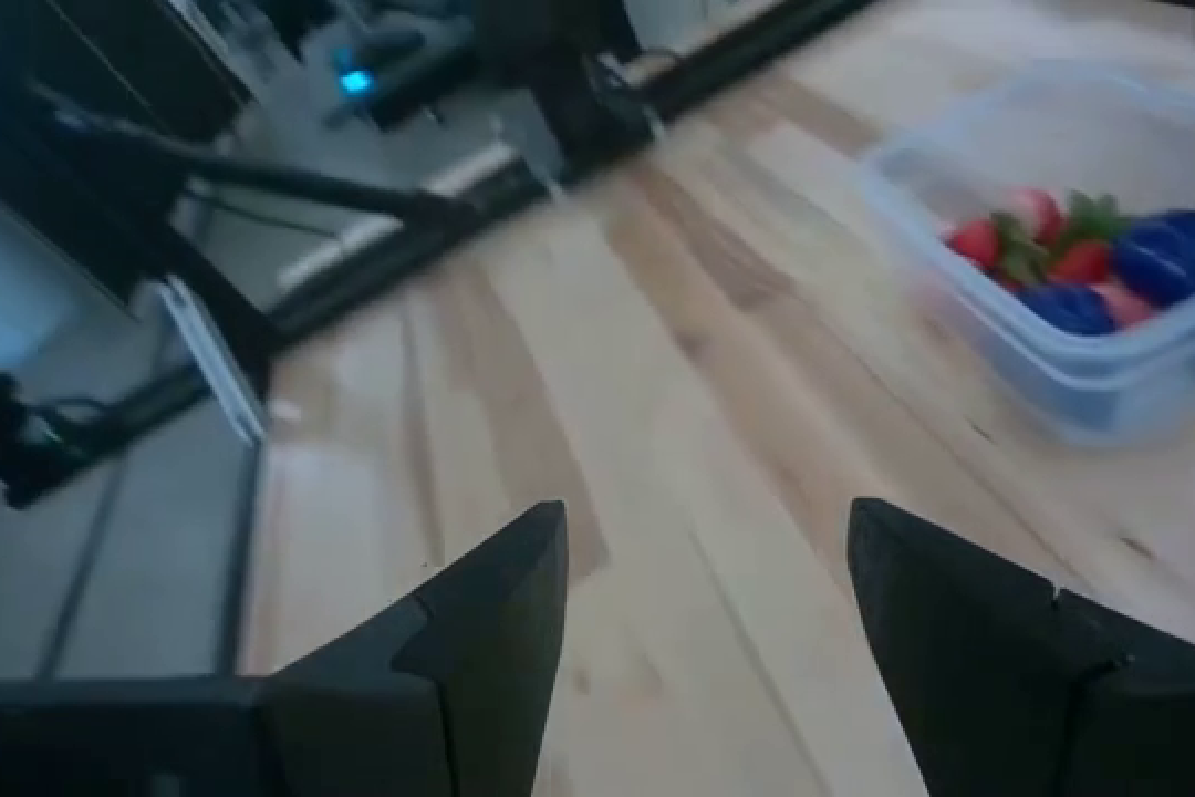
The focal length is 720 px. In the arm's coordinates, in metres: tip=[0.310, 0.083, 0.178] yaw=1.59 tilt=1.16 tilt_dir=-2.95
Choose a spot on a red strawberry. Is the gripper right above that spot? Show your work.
Red strawberry: pixel (1085, 266)
Going straight down, the gripper lands: below the image
Offset right in the image ≈ 0.139 m
Offset up in the image ≈ 0.207 m
Image right, in the arm's axes = (cos(yaw), sin(yaw)) = (cos(1.59), sin(1.59)) = (-0.019, 1.000)
Image up, in the arm's axes = (-sin(yaw), cos(yaw)) = (-1.000, -0.019)
Move = offset right × image right + offset up × image up = 0.139 × (-0.019, 1.000) + 0.207 × (-1.000, -0.019) = (-0.210, 0.135) m
Target = tip + move = (0.310, 0.083) + (-0.210, 0.135) = (0.100, 0.218) m
Distance to move = √((-0.210)² + 0.135²) = 0.250 m
Lined up (within 0.02 m)? 0.250 ≥ 0.02, so no
